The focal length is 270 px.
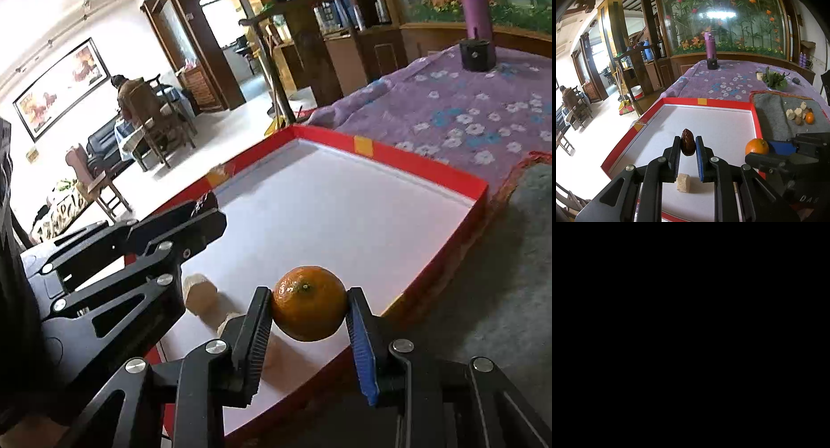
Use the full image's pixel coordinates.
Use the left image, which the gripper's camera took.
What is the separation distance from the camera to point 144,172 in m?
3.289

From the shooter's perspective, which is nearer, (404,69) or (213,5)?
(404,69)

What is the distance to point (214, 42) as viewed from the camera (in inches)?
122.02

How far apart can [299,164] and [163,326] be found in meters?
0.248

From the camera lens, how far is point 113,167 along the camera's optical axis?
3.726m

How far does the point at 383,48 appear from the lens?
1185 mm

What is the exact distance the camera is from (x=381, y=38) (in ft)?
3.754

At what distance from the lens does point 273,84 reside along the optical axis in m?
1.028

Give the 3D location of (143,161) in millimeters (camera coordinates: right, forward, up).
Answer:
(-1774, 3296, 815)

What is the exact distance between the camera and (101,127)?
3818mm

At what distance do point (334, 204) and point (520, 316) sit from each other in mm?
174

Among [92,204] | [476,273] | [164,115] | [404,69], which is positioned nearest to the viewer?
[476,273]

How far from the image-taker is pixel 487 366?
5.5 cm

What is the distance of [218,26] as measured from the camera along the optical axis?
3.799 metres

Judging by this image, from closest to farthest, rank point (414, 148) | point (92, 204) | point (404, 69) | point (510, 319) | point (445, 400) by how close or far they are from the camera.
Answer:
point (445, 400) → point (510, 319) → point (414, 148) → point (404, 69) → point (92, 204)

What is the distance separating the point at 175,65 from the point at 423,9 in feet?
14.525

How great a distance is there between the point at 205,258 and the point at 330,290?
6.39 inches

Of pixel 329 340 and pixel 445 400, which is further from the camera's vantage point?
pixel 329 340

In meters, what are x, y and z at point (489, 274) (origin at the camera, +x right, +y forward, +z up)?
(0.130, 0.129, -0.032)

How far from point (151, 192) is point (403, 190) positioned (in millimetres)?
2809

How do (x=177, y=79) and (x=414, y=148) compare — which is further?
(x=177, y=79)

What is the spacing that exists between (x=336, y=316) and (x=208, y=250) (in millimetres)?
171

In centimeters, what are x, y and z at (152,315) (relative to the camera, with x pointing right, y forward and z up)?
(-4.7, 9.2, -3.4)
